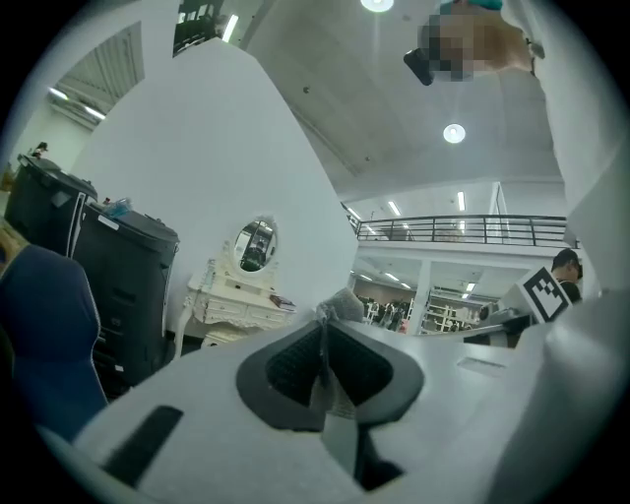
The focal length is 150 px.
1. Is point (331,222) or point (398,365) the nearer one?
Point (398,365).
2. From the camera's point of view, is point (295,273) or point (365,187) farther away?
Point (365,187).
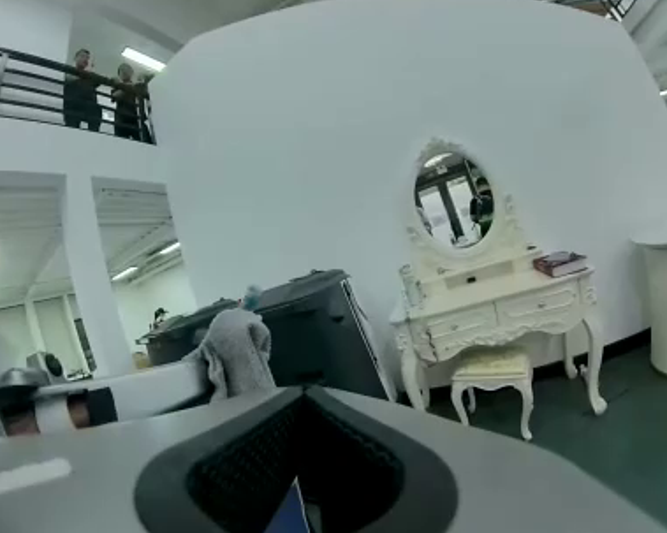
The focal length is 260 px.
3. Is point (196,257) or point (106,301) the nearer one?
Point (106,301).
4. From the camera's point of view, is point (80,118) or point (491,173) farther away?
Point (80,118).
